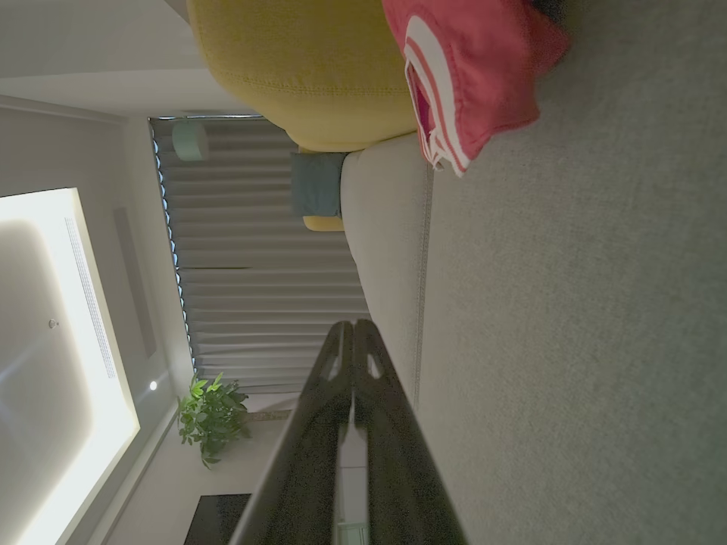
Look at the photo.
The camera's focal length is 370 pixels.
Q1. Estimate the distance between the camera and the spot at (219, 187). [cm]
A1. Roughly 371 centimeters.

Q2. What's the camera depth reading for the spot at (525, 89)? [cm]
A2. About 15 centimeters.

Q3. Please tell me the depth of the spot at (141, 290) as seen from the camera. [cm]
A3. Its depth is about 367 centimeters.

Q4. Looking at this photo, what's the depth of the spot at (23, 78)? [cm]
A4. Around 167 centimeters.

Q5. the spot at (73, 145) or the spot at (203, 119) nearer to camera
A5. Pretty sure it's the spot at (73, 145).

